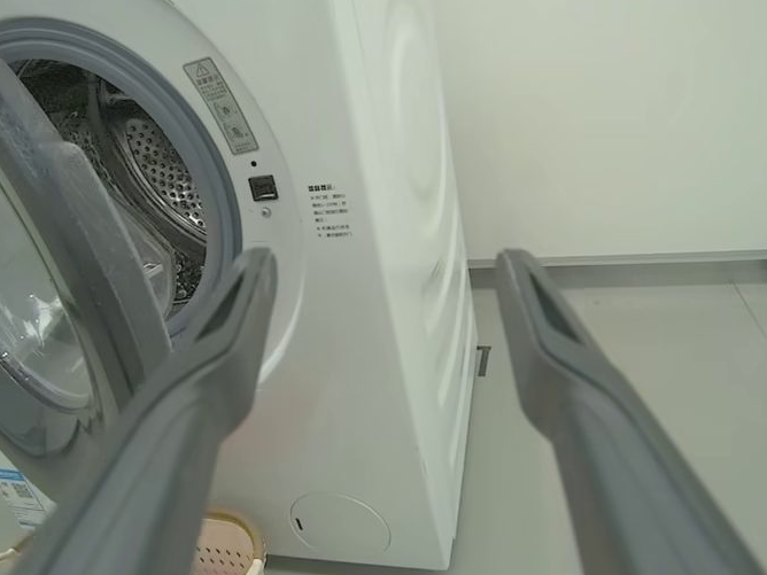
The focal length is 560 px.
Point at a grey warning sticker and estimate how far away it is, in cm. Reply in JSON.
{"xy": [203, 72], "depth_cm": 39.5}
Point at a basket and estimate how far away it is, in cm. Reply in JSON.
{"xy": [229, 549], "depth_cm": 52.3}
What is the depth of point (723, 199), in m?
0.818
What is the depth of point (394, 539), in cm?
53.4
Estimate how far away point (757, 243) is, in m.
0.831
